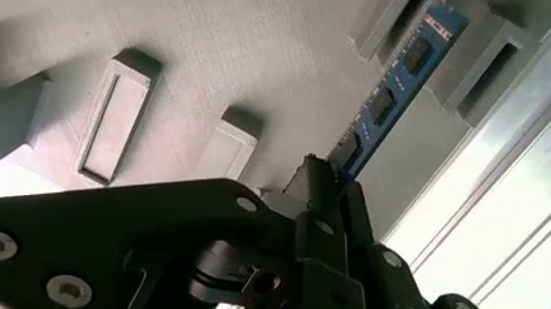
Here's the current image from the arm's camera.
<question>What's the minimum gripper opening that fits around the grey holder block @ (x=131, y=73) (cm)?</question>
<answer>1.7 cm.</answer>
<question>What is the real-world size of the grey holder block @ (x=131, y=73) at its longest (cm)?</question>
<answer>5.9 cm.</answer>
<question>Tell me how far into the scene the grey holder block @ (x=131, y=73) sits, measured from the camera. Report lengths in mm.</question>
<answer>199 mm.</answer>
